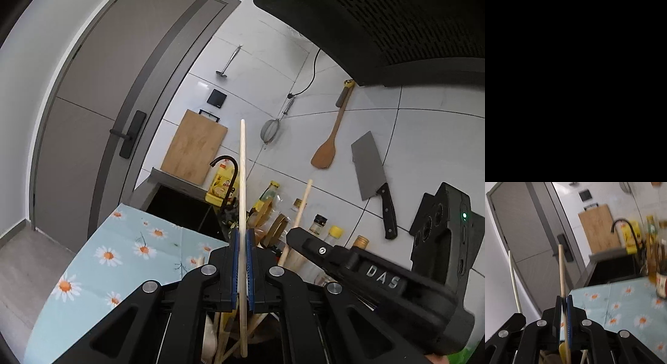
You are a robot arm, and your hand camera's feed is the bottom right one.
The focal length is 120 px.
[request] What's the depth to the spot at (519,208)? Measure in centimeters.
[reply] 108.7 cm
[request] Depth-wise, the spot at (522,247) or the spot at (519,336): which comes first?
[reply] The spot at (519,336)
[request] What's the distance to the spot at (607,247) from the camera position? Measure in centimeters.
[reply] 98.2 cm
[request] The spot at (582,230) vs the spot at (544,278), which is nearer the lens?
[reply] The spot at (582,230)
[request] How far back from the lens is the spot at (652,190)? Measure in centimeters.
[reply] 37.1 cm
